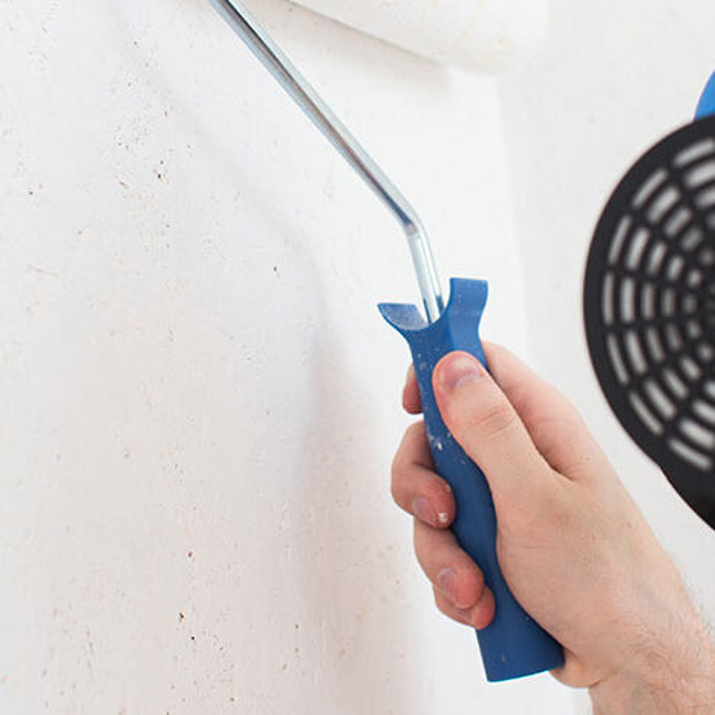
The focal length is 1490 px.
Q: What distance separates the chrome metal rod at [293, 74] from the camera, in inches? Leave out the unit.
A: 19.4
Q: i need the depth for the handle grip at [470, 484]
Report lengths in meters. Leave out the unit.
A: 0.488
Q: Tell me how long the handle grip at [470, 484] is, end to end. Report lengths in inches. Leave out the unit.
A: 5.2
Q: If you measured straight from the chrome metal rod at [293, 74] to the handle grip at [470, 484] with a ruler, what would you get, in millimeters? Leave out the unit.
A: 147
